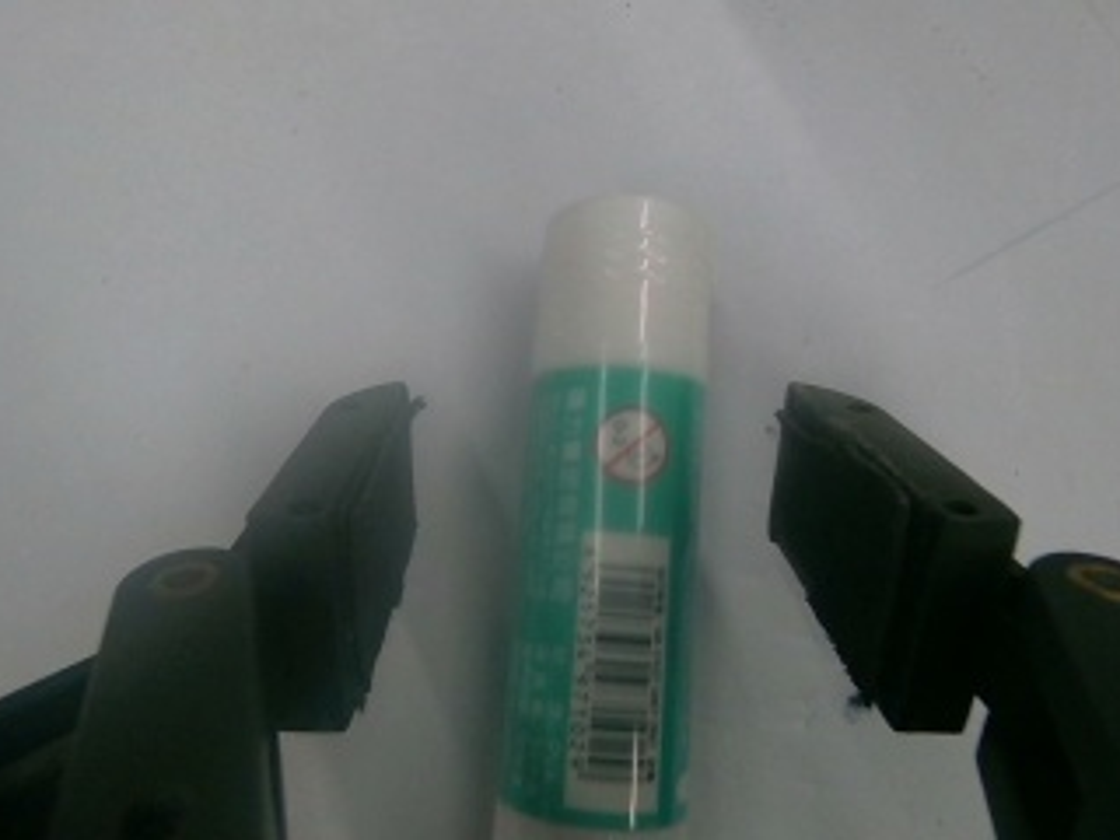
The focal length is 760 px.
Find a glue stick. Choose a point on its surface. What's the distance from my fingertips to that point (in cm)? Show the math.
Where the fingertips would meet: pixel (594, 464), depth ≈ 11.2 cm
Glue stick: pixel (600, 656), depth ≈ 9.3 cm
Ahead = object depth - fingertip depth = 9.3 - 11.2 = -1.9 cm
Right of the fingertips ≈ -0.1 cm
Down from the fingertips ≈ 2.2 cm
Distance = sqrt(ahead^2 + right^2 + down^2) = sqrt((-1.9)^2 + (-0.1)^2 + 2.2^2) = 2.9 cm
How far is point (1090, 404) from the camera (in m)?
0.138
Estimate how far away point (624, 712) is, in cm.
9.2
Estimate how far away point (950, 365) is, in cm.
13.6
